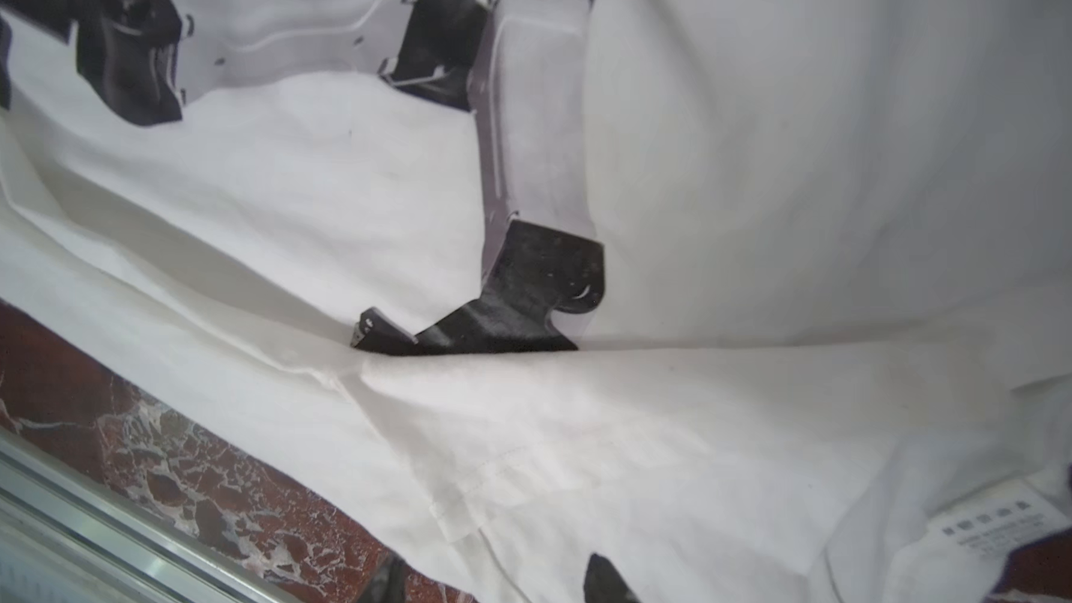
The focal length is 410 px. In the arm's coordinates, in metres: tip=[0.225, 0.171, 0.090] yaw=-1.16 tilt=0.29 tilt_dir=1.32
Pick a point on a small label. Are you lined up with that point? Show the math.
Small label: at (963, 526)
Where the gripper would land: (530, 413)
Gap right in the picture ≈ 0.159 m
Gap up in the picture ≈ -0.027 m
Picture right, in the arm's axes = (cos(yaw), sin(yaw)) = (cos(-1.16), sin(-1.16)) = (0.399, -0.917)
Picture up, in the arm's axes = (-sin(yaw), cos(yaw)) = (0.917, 0.399)
Move = gap right · picture right + gap up · picture up = 0.159 · (0.399, -0.917) + (-0.027) · (0.917, 0.399) = (0.039, -0.157) m
New position = tip + move = (0.225, 0.171) + (0.039, -0.157) = (0.264, 0.014) m
Distance to move = √(0.039² + (-0.157)²) = 0.162 m
Lined up (within 0.02 m)? 0.162 ≥ 0.02, so no
